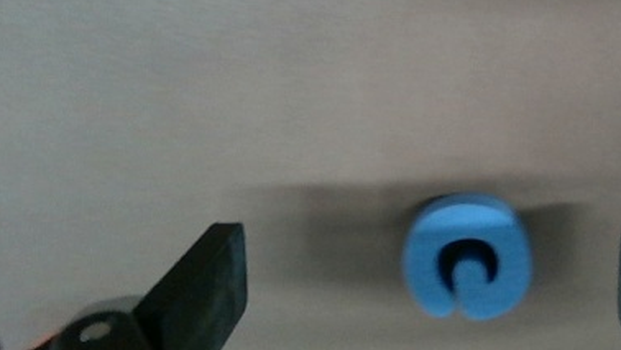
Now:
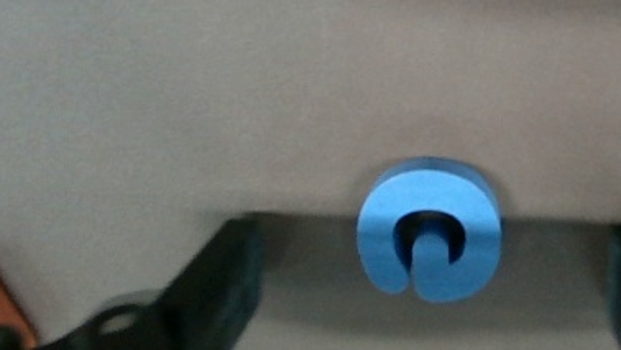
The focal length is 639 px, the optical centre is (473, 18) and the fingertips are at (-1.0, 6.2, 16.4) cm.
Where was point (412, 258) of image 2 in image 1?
[454, 282]
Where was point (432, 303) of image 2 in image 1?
[477, 320]
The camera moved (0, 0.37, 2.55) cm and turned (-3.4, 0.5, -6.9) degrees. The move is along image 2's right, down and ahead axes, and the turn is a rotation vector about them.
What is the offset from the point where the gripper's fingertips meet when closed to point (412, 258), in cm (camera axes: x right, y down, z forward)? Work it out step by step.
Same point in image 1: (454, 282)
Lens distortion: small
Without the rotation = (454, 282) rotated by (3.4, -0.5, 6.9) degrees = (420, 234)
Parallax in y = 234 - 258 = -24 px
Pixels from centre = 234 - 18 = 216 px
Depth = (focal length × move down - pixels from centre × move ahead) / parallax = (639 × 0.37 - 216 × 2.55) / (-24) = (236.43 - 550.8) / (-24) = -314.37 / (-24) = 13.1 cm
Right of the camera = (x - centre x) × depth / focal length = (412 - 473) × 13.1 / 639 = -1.3 cm
Down from the camera = (y - centre y) × depth / focal length = (258 - 18) × 13.1 / 639 = 4.9 cm
Offset = (right, down, depth) - fingertips = (-1.3, 4.9, 13.1) - (-1.0, 6.2, 16.4) = (-0.3, -1.3, -3.3) cm
Is that point where the fingertips would close? maybe
